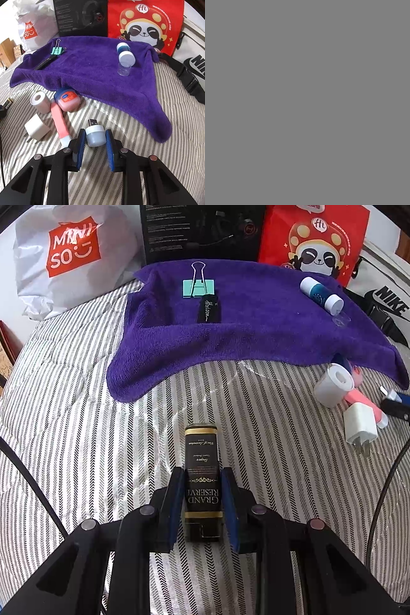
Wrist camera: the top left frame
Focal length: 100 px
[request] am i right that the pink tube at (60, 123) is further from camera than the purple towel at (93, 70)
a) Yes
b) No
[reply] b
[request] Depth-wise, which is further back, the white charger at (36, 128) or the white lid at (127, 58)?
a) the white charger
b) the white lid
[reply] b
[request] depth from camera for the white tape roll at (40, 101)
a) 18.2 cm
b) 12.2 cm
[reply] b
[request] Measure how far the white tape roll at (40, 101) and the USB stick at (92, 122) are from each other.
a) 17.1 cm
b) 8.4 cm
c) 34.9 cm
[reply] b
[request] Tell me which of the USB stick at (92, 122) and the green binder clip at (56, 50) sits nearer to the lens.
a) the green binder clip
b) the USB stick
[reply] b
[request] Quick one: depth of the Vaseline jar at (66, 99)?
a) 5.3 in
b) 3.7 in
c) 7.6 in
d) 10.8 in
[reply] a
